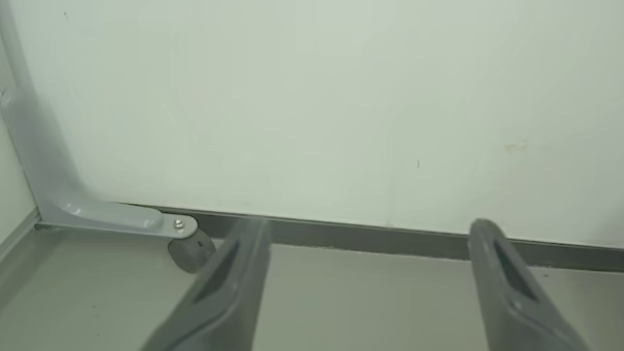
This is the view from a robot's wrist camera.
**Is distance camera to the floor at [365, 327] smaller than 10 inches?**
No.

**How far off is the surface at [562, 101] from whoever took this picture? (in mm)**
610 millimetres.

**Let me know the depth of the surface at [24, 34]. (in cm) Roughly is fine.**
64 centimetres.

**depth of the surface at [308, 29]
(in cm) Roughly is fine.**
60 centimetres.

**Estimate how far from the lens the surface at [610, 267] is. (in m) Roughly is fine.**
0.74 metres.

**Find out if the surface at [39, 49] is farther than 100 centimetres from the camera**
No.

